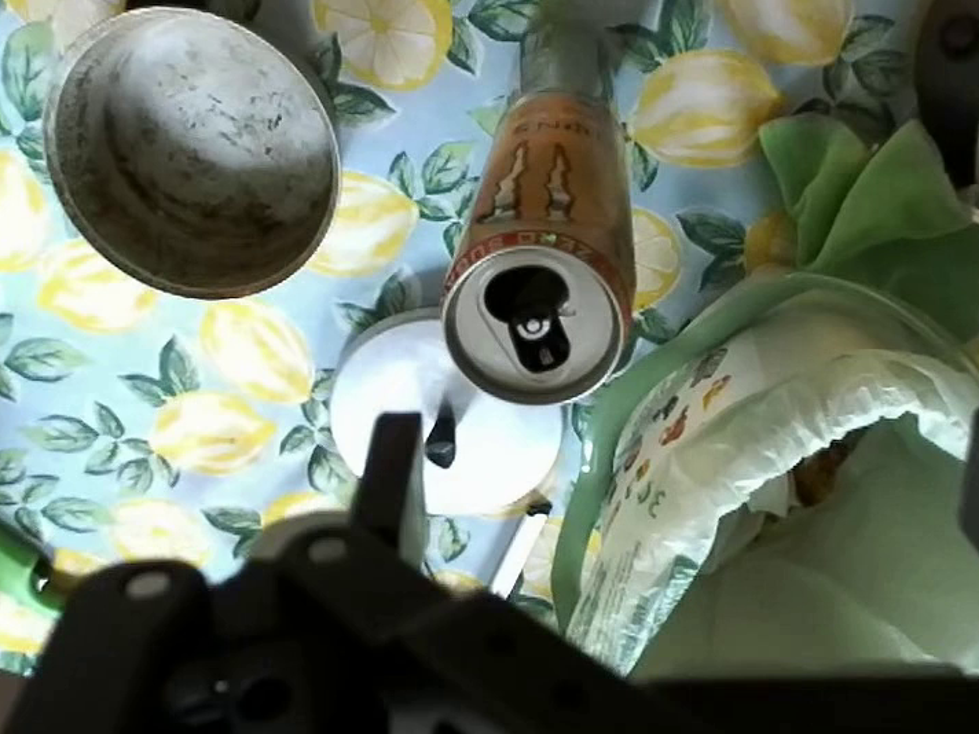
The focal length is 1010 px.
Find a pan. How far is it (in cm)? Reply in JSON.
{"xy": [190, 151], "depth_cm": 59.9}
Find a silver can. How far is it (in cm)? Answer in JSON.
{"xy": [565, 58], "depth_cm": 48.0}
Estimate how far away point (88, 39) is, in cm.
51.8
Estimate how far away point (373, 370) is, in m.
0.638
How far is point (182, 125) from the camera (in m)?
0.592
